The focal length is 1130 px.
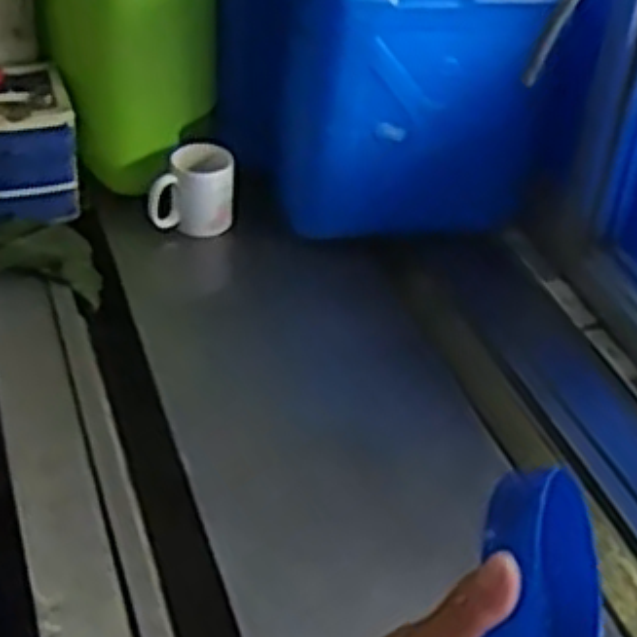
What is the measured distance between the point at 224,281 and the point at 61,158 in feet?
0.825

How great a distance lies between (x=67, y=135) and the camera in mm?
1399

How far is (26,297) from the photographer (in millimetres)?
1354

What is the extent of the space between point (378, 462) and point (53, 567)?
0.328 meters

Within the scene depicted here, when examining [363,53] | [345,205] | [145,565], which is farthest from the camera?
[345,205]

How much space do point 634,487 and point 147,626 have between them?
524 millimetres

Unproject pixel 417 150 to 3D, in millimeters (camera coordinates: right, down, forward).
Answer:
(119, -201, 1346)

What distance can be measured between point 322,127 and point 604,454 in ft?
1.569

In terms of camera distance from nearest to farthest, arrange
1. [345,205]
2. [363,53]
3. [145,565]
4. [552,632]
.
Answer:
1. [552,632]
2. [145,565]
3. [363,53]
4. [345,205]

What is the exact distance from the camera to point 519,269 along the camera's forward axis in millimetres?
1414

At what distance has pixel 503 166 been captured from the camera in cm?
138.0

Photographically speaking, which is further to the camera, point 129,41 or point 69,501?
point 129,41

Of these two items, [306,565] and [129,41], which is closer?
[306,565]

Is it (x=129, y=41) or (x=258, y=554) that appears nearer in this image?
(x=258, y=554)

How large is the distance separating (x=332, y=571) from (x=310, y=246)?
18.59 inches

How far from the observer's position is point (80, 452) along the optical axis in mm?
1175

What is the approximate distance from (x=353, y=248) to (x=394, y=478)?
0.383m

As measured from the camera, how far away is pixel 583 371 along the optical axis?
1.303 meters

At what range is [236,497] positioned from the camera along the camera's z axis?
1.088m

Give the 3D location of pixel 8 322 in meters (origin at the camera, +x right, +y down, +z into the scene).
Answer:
(-0.357, 0.004, 1.309)

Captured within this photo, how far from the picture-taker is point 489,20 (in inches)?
48.97

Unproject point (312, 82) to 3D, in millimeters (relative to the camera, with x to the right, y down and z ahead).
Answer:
(-6, -260, 1237)

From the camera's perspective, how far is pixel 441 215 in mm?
1411
